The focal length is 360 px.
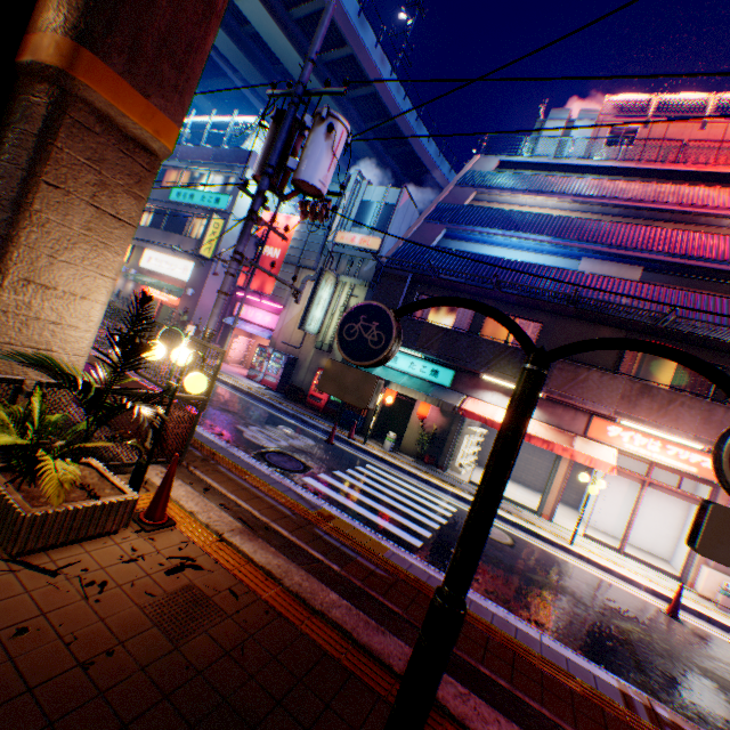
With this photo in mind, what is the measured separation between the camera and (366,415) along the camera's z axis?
54.8ft

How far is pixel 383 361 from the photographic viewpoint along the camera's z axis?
299 centimetres

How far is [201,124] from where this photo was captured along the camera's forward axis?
46.8 m

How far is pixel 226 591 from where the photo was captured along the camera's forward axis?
3.78m

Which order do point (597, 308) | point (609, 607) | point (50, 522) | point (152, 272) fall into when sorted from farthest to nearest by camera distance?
1. point (152, 272)
2. point (597, 308)
3. point (609, 607)
4. point (50, 522)

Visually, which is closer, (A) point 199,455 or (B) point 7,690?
(B) point 7,690

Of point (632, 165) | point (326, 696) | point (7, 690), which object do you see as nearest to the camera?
point (7, 690)

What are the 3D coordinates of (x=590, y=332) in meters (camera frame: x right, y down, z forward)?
(8.17, -1.18, 13.24)

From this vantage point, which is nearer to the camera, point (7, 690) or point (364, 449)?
point (7, 690)

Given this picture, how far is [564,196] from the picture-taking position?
17.1 m

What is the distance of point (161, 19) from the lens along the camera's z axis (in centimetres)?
457

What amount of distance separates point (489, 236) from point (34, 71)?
1543 centimetres

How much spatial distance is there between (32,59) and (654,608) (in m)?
15.1

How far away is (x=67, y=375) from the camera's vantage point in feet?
11.6

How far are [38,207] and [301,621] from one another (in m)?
5.47

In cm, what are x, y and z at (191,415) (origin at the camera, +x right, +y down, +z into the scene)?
(-305, 89, 639)

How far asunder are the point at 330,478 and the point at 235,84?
1754 inches

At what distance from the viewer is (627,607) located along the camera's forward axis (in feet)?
27.5

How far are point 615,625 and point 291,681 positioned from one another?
740 centimetres

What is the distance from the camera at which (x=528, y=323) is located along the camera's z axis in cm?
1451

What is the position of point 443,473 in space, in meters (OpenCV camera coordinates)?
(3.06, 4.27, 14.30)

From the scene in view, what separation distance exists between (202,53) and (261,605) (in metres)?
7.05

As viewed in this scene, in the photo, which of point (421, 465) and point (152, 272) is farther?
point (152, 272)
